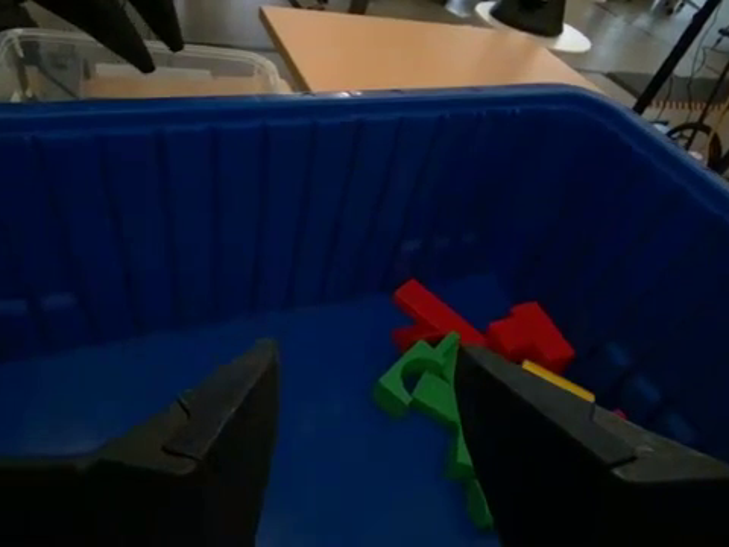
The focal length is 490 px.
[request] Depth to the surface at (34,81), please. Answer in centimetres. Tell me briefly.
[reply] The z-distance from the camera to the surface at (34,81) is 48.3 centimetres.
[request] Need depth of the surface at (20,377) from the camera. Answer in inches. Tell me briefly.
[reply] The surface at (20,377) appears at a camera distance of 13.5 inches.
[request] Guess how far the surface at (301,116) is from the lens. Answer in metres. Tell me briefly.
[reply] The surface at (301,116) lies at roughly 0.311 metres from the camera.
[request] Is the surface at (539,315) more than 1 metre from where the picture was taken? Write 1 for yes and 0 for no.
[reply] 0
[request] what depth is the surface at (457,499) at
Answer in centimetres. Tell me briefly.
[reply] The camera is separated from the surface at (457,499) by 36.5 centimetres.
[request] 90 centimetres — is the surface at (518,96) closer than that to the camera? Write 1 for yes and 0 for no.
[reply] 1
